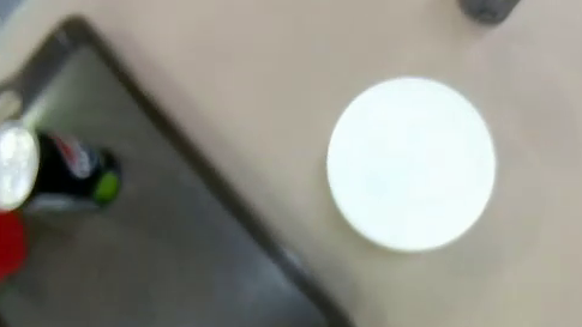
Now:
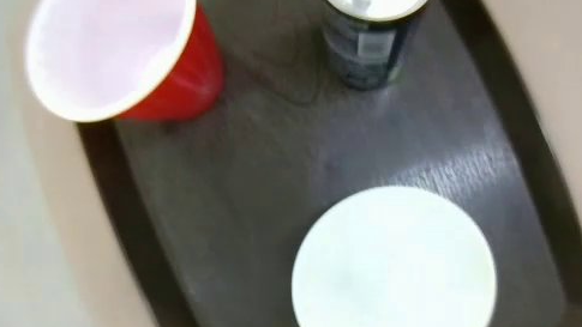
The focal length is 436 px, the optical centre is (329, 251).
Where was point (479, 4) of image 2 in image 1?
[150, 102]
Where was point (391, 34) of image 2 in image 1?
[41, 199]
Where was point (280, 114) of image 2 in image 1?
[61, 247]
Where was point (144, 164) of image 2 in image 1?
[5, 308]
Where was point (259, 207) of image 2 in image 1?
[72, 317]
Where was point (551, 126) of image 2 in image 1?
[257, 169]
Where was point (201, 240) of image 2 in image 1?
out of view
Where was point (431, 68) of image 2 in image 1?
[143, 169]
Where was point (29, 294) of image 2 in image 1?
out of view
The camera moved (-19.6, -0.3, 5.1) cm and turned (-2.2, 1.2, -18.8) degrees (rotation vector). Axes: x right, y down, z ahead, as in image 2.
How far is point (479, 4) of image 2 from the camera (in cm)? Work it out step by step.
In image 1: (150, 102)
Lens distortion: too large to triangulate
Depth ≈ 24.3 cm
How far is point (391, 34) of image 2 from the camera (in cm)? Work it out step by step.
In image 1: (41, 199)
Lens distortion: too large to triangulate
Depth ≈ 17.9 cm
